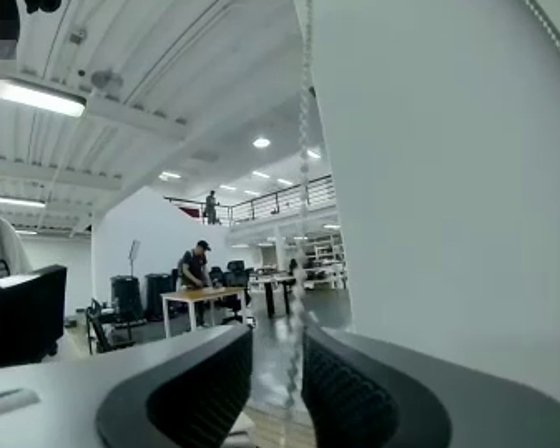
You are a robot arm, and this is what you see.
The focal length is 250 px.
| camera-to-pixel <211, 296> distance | 9.8 feet |
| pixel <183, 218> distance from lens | 14.8 feet |
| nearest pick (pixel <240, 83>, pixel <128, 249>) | Pixel <240, 83> |
